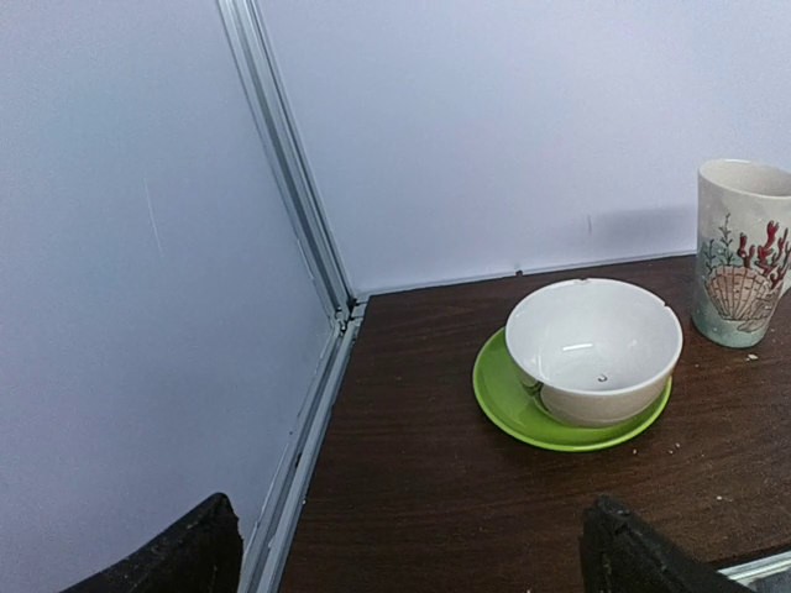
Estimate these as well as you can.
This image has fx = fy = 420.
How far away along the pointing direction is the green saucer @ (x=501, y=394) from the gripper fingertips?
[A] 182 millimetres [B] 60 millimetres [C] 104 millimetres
A
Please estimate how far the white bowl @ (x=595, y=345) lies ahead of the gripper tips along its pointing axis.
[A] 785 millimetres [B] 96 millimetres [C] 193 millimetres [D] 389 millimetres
C
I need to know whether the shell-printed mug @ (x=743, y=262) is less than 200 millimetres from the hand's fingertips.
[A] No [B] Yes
A
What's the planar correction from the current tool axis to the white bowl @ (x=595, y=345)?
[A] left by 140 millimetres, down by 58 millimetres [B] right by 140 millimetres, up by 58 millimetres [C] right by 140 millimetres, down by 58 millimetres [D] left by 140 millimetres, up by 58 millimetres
C
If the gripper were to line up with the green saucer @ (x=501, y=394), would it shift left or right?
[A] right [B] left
A
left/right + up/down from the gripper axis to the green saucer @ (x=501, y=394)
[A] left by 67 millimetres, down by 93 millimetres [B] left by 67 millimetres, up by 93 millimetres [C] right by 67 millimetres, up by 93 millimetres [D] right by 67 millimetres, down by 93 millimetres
D
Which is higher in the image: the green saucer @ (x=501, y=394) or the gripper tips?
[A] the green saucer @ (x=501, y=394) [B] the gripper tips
A
